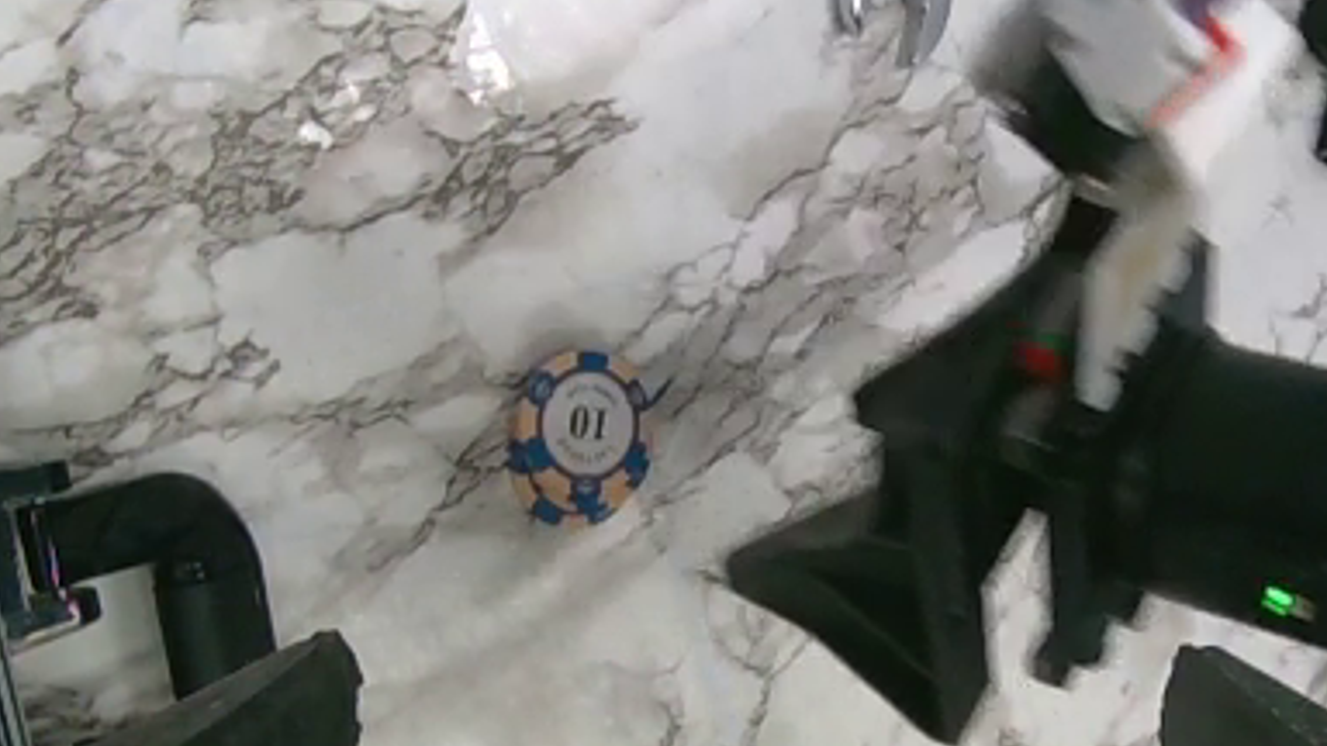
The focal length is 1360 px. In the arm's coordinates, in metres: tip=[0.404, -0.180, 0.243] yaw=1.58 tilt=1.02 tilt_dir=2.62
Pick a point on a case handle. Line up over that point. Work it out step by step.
Case handle: pixel (153, 547)
Spot straight below the gripper: (225, 562)
Error right in the picture ≈ -0.017 m
Error up in the picture ≈ 0.004 m
Picture right, in the arm's axes = (cos(yaw), sin(yaw)) = (cos(1.58), sin(1.58)) = (-0.009, 1.000)
Picture up, in the arm's axes = (-sin(yaw), cos(yaw)) = (-1.000, -0.009)
Move = error right × picture right + error up × picture up = -0.017 × (-0.009, 1.000) + 0.004 × (-1.000, -0.009) = (-0.004, -0.017) m
Target = tip + move = (0.404, -0.180) + (-0.004, -0.017) = (0.400, -0.197) m
Distance to move = √((-0.004)² + (-0.017)²) = 0.017 m
Already lined up (within 0.02 m)? 0.017 < 0.02, so yes
